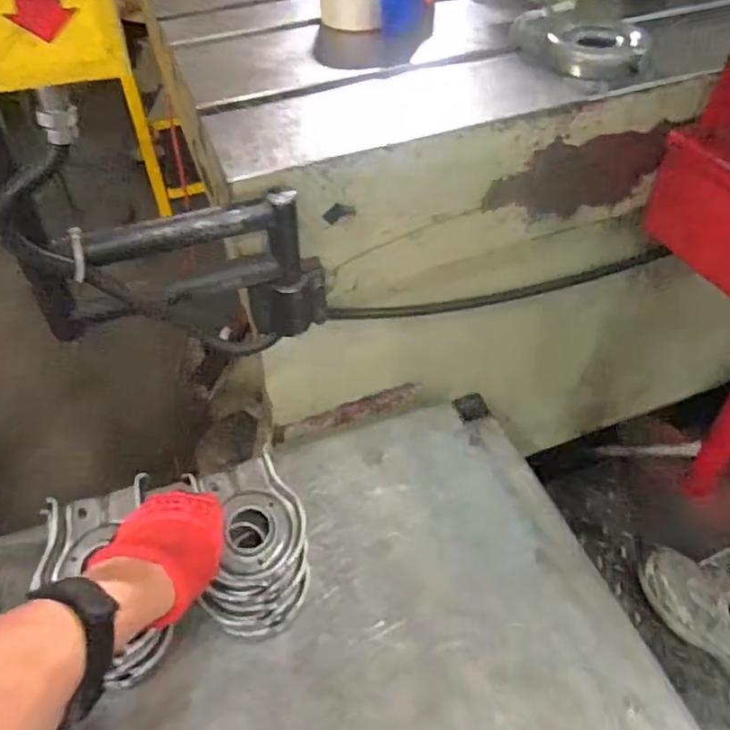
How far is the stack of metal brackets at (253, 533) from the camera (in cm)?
59.4
